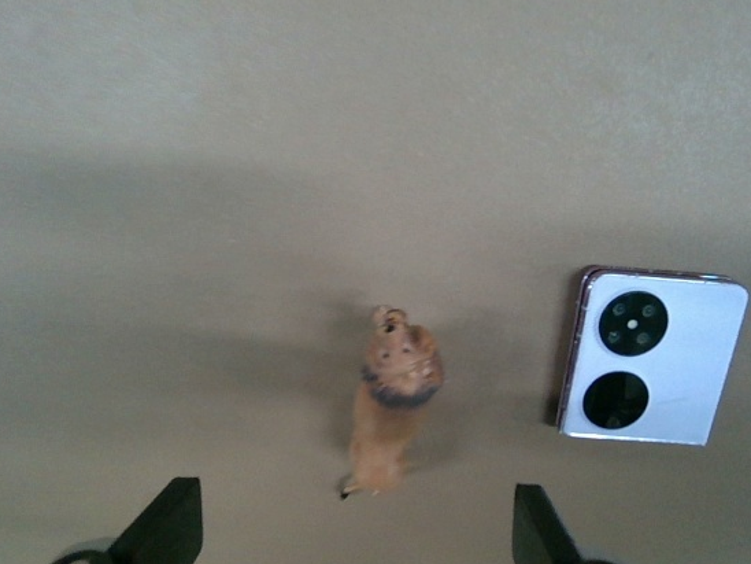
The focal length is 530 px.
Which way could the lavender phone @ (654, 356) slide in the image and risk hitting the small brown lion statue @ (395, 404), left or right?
Left.

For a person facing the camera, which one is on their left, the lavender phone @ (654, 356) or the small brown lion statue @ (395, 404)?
The lavender phone.

